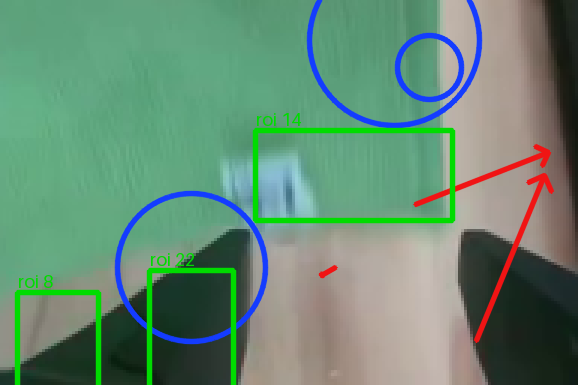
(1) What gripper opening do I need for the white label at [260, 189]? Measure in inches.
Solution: about 1.0 in
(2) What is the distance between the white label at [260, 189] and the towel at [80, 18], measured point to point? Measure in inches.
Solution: about 2.9 in
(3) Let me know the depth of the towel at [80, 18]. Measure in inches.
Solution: about 6.9 in
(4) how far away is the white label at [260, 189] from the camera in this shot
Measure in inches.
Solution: about 7.1 in
